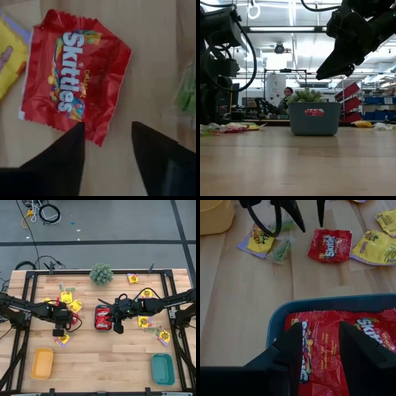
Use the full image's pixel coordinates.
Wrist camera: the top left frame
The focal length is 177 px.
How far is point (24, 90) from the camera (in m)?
0.129
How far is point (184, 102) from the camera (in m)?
0.117
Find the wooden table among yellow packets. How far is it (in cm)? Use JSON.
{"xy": [6, 129], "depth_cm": 14.9}
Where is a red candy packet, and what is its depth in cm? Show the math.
Position in the image: (72, 76)
Endpoints: (56, 128), (89, 18)
Apparent size = √((89 − 56)² + (128 − 18)²) = 115 px
Real size ≈ 7.9 cm
Distance from the camera = focal length × real size ÷ apparent size = 177 × 7.9 ÷ 115 = 12.2 cm
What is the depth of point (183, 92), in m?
0.116
